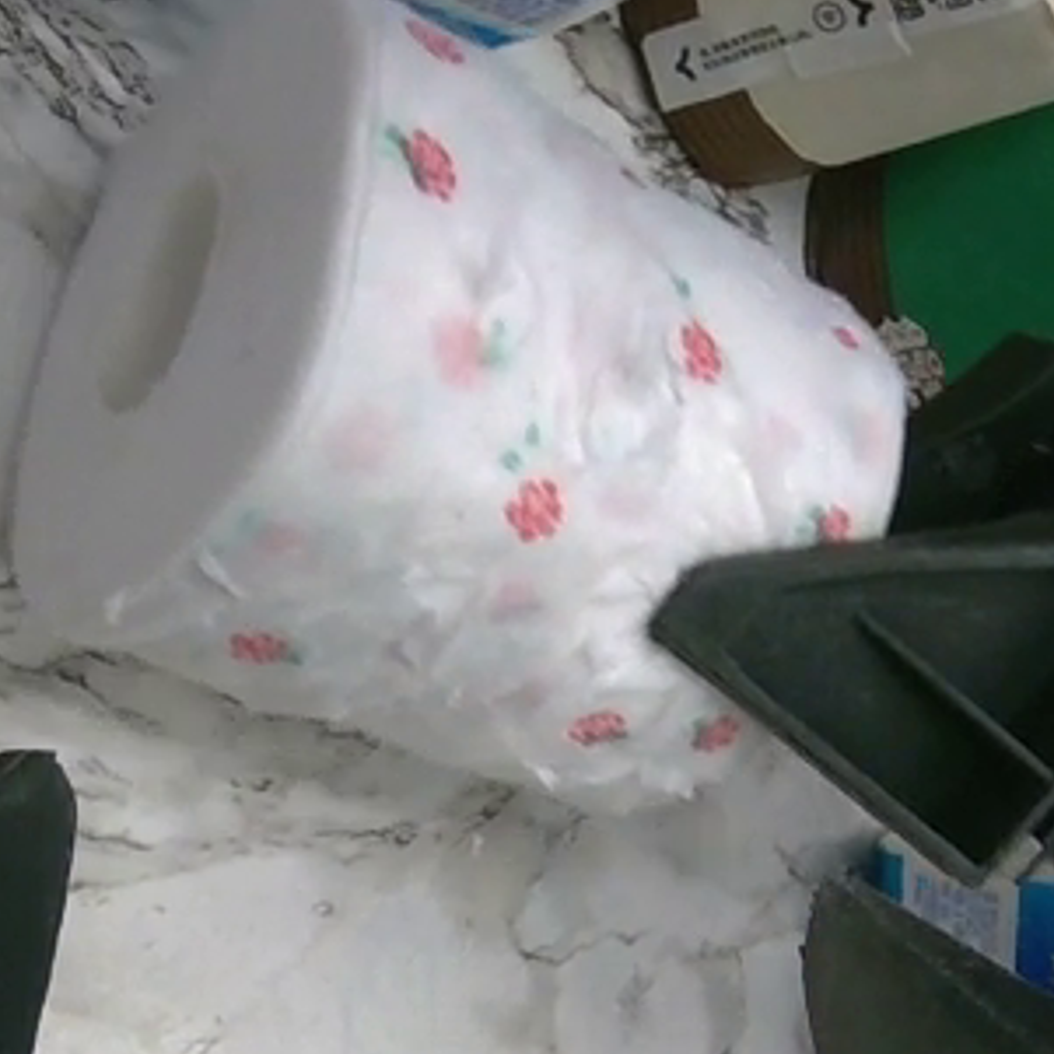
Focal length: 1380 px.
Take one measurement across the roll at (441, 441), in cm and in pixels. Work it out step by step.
Actual size ≈ 10.1 cm
Edge pixels: (280, 712), (610, 158)
Apparent size = √((610 - 280)² + (712 - 158)²) = 645 px
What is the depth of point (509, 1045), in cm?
37.5
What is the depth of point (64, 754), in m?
0.274
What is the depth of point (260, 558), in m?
0.190
